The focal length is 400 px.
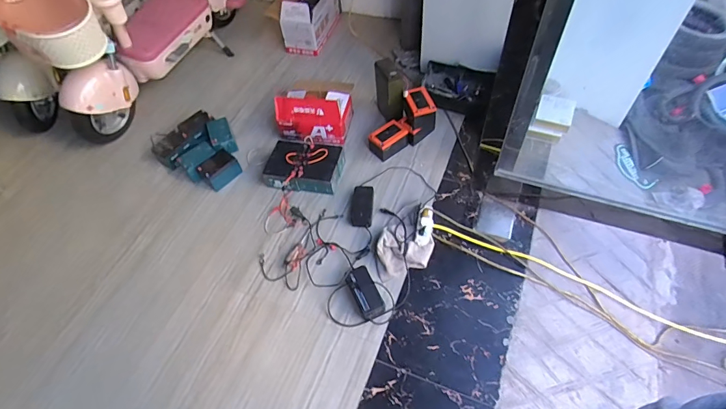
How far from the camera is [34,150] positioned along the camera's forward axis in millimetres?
1889

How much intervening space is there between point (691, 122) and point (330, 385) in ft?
6.562

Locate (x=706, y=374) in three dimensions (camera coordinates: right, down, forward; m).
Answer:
(1.176, 0.583, 1.370)

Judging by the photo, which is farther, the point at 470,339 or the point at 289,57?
the point at 289,57

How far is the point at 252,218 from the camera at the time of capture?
1.584 metres

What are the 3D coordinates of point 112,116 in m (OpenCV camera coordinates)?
(-1.133, -0.396, 1.811)

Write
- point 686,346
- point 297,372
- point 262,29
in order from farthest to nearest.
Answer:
point 262,29, point 686,346, point 297,372

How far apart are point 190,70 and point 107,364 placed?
4.944 ft

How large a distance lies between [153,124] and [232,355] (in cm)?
131.1

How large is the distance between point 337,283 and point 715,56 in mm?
1877

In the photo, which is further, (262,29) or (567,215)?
(262,29)

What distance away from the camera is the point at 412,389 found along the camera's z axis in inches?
48.20

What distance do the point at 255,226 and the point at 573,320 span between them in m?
1.210

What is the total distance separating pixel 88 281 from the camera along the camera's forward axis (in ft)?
4.873

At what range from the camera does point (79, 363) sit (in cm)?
130.1

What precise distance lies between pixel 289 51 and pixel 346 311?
1.524 metres

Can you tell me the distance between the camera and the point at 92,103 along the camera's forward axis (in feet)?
5.526

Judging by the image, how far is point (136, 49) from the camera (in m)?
1.787

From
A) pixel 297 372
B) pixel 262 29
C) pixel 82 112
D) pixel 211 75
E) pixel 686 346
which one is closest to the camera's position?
pixel 297 372

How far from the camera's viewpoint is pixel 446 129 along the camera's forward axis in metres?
1.813

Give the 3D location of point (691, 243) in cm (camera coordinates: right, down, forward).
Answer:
(123.5, 14.6, 150.5)

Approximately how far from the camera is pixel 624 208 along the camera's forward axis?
1488mm

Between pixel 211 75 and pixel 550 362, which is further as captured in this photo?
pixel 211 75
